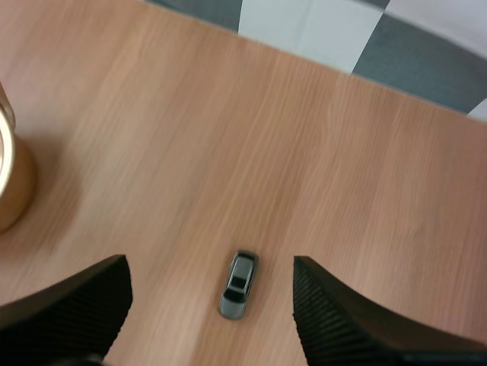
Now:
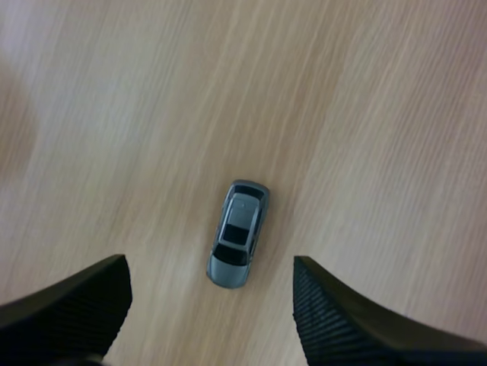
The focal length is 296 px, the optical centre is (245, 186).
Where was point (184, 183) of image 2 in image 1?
[206, 251]
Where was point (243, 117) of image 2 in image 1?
[244, 212]
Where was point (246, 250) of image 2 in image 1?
[244, 292]
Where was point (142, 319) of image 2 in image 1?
[171, 344]
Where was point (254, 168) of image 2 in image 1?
[249, 243]
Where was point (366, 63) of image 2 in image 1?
[314, 186]
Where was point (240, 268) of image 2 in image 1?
[240, 305]
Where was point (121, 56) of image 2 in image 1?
[175, 174]
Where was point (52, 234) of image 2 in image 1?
hidden
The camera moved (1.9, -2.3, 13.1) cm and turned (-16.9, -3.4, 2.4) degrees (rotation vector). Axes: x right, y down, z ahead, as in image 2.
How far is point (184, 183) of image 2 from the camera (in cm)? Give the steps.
In image 1: (206, 251)
Lens distortion: small
With the camera's turn undone = (206, 251) rotated by (16.9, 3.4, -2.4) degrees = (225, 164)
Shift in x = 225 - 184 = 41 px
Pixels from centre = 225 - 245 = -20 px
Depth = (focal length × move right - pixels from centre × move ahead) / shift = (296 × 1.9 - (-20) × 13.1) / 41 = (562.4 - (-262)) / 41 = 824.4 / 41 = 20.1 cm
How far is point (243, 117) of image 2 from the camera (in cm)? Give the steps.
In image 1: (244, 212)
Lens distortion: small
With the camera's turn undone = (244, 212) rotated by (16.9, 3.4, -2.4) degrees = (261, 123)
Shift in x = 261 - 243 = 18 px
Pixels from centre = 261 - 245 = 16 px
Depth = (focal length × move right - pixels from centre × move ahead) / shift = (296 × 1.9 - 16 × 13.1) / 18 = (562.4 - 209.6) / 18 = 352.8 / 18 = 19.6 cm
